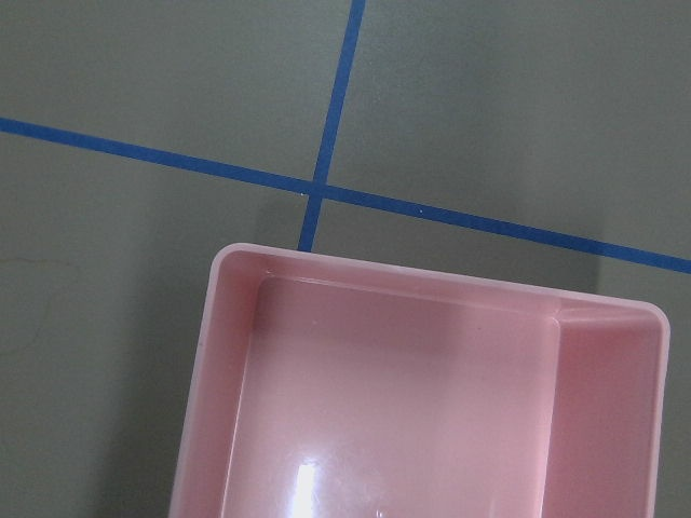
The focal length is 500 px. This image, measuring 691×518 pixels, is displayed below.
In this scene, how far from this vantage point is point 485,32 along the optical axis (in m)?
0.384

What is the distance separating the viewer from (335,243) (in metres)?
0.365

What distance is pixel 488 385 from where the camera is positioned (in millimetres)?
356

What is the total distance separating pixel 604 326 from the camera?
0.317 meters

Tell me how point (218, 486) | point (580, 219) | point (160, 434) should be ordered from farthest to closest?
point (580, 219) → point (160, 434) → point (218, 486)

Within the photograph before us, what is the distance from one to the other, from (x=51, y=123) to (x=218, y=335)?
8.84 inches

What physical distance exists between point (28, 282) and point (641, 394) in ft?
1.327

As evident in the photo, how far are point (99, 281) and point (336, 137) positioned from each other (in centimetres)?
20.1

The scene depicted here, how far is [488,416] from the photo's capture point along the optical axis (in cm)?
35.4

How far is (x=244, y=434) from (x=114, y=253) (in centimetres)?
15.9

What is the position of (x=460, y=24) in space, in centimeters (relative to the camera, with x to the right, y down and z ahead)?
(8.7, -18.0, 38.4)

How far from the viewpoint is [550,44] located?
385 millimetres

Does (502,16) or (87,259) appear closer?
(87,259)

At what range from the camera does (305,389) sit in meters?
0.348

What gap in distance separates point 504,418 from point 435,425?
5.0 centimetres

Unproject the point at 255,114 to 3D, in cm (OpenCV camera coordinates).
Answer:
(-6.8, -10.6, 37.3)

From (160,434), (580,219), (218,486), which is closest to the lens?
(218,486)

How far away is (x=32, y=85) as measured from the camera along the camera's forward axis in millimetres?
369

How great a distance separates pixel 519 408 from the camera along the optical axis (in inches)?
14.01

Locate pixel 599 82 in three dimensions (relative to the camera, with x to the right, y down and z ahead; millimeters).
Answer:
(195, -135, 384)

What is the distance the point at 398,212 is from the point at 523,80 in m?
0.141

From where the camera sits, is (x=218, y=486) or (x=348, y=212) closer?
(x=218, y=486)

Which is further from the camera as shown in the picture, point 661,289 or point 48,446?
point 661,289
